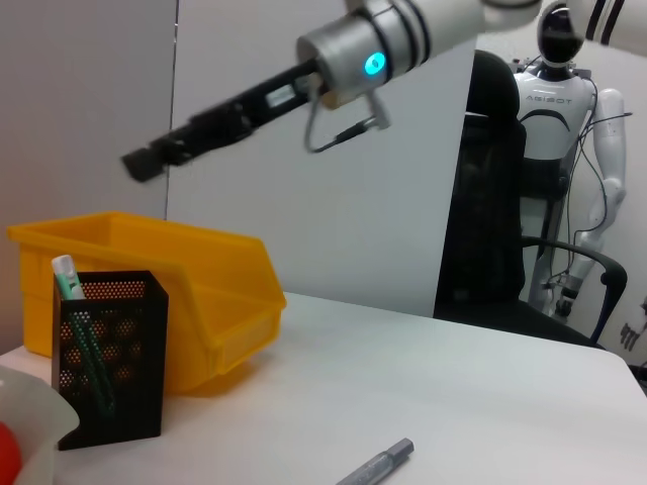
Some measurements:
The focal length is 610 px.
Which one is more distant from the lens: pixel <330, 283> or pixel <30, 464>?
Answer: pixel <330, 283>
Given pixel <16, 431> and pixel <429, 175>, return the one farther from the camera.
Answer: pixel <429, 175>
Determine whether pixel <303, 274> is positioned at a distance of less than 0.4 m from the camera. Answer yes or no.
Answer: no
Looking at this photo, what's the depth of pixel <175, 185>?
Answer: 0.887 m
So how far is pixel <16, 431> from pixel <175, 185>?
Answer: 0.547 m
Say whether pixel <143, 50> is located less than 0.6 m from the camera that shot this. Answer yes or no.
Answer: no
